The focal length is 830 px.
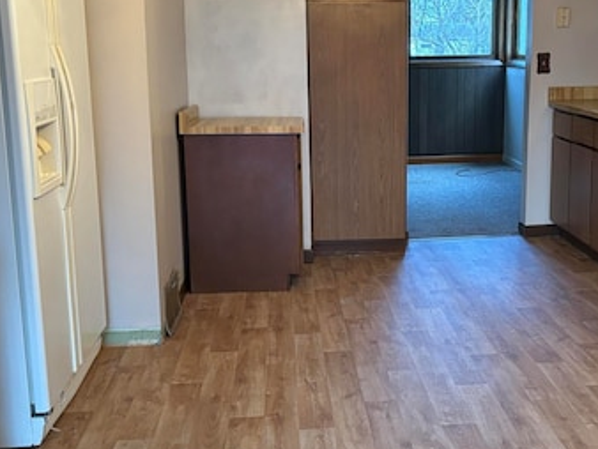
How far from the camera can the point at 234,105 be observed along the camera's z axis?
4.71 m

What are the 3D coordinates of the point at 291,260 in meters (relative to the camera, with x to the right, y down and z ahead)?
(-0.04, 0.19, 4.29)

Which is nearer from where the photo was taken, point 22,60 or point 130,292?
point 22,60

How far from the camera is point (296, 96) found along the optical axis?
4.71m

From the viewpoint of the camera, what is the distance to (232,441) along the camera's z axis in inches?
108

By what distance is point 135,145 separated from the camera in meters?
3.54

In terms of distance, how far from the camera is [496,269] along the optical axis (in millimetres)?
4605

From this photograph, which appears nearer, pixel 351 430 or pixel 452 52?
pixel 351 430

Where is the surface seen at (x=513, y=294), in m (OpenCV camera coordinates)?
(1.09, 0.36, 4.15)

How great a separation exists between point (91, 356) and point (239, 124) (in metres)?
1.39

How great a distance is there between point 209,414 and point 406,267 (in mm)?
2010

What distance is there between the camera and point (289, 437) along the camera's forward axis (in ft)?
9.01

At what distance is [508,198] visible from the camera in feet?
21.3

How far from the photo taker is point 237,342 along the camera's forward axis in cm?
365

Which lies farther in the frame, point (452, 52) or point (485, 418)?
point (452, 52)

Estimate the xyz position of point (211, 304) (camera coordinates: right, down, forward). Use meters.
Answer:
(-0.43, 0.40, 4.19)

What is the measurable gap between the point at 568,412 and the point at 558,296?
1.35 m

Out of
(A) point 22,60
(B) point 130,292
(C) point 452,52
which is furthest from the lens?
(C) point 452,52

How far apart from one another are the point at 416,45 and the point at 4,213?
6.21 metres

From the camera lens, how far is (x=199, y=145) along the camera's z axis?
4173 mm

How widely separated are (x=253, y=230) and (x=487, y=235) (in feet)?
6.03

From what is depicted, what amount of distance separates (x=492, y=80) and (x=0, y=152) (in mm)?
6373

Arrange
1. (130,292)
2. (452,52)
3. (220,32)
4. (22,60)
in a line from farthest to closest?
(452,52) > (220,32) > (130,292) > (22,60)
